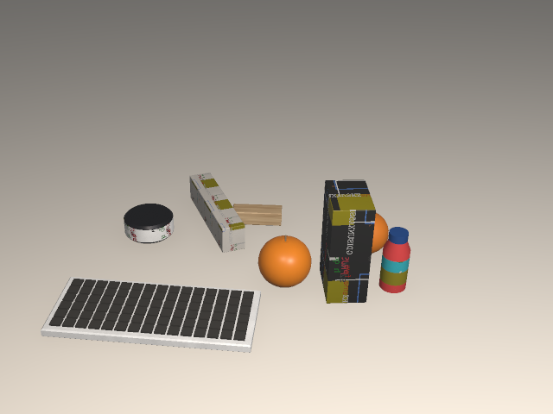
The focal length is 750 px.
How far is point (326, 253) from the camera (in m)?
1.146
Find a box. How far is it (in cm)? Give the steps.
Pixel: (346, 241)
Edges: (343, 302), (351, 181)
Size in the image = sqrt((351 - 343)**2 + (302 - 181)**2) = 121 px
Physical size ~ 18.7 cm
Depth = focal length * physical size / size in the image = 750 * 18.7 / 121 = 115.9 cm
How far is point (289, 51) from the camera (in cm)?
215.4
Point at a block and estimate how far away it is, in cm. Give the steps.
Pixel: (259, 214)
Edges: (237, 214), (280, 215)
Size in the image = sqrt((280 - 237)**2 + (215 - 214)**2) = 43 px
Physical size ~ 7.7 cm
Depth = focal length * physical size / size in the image = 750 * 7.7 / 43 = 134.3 cm
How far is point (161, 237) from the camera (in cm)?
128.2
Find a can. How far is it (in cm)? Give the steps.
Pixel: (149, 223)
Edges: (124, 223), (173, 223)
Size in the image = 173 - 124 = 49 px
Physical size ~ 8.2 cm
Depth = focal length * physical size / size in the image = 750 * 8.2 / 49 = 125.5 cm
